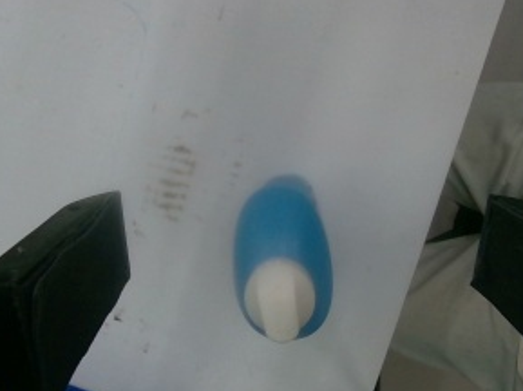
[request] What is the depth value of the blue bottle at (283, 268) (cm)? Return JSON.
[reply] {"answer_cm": 18}
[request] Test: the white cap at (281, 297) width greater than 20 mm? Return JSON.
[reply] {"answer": true}
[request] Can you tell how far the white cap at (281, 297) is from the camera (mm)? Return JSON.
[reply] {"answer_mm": 173}
